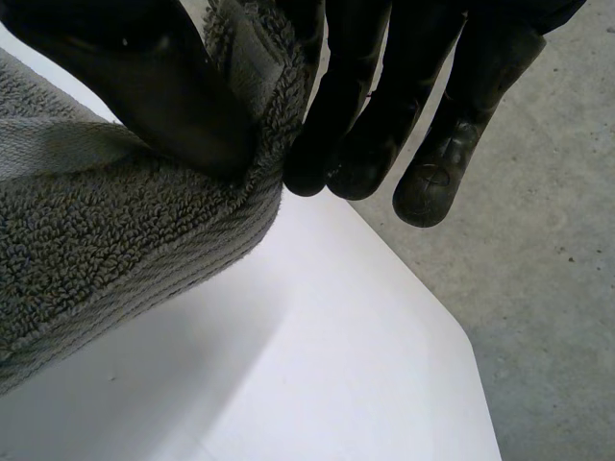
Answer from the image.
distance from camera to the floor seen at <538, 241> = 61.7 cm
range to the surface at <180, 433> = 16.8 cm
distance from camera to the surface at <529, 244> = 62.2 cm
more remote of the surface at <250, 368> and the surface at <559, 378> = the surface at <559, 378>
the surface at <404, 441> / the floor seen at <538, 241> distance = 47.1 cm
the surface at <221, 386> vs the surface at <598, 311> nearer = the surface at <221, 386>
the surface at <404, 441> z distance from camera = 29.0 cm
